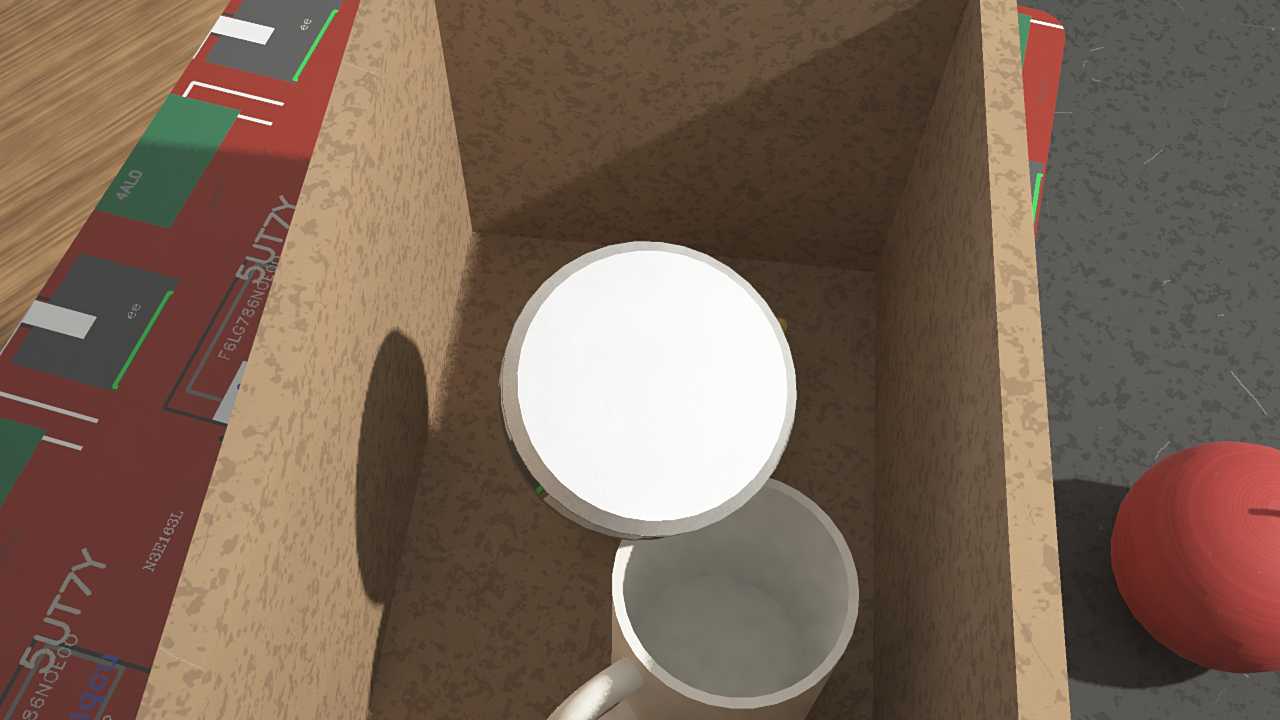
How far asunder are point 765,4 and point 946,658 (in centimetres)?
21.6

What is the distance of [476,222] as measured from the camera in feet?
1.71

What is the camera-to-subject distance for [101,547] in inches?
17.82

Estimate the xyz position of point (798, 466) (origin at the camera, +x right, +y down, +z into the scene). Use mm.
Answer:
(63, 42, 473)

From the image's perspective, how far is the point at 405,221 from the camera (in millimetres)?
402

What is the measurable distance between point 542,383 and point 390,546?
131mm

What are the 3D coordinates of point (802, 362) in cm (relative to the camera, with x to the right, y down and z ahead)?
(6.8, 0.1, 49.7)

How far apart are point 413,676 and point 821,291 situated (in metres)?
0.23

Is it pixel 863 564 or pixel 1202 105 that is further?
pixel 1202 105

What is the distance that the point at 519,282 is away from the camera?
20.23 inches

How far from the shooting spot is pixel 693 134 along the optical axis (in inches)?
17.96

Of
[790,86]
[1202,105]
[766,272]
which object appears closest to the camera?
[790,86]

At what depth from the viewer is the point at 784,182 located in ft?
1.56

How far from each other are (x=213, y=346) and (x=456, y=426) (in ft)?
0.36

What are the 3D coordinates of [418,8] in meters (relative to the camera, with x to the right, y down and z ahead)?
(-0.072, -0.115, 0.390)

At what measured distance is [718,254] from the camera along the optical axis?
1.712 feet

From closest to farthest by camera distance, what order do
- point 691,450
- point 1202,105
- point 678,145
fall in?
1. point 691,450
2. point 678,145
3. point 1202,105

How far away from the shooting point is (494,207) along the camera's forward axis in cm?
50.9

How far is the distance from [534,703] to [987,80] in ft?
0.84

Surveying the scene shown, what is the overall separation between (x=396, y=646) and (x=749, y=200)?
0.726 ft

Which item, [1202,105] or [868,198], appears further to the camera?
[1202,105]

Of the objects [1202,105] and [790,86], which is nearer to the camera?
[790,86]

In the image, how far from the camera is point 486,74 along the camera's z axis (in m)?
0.44
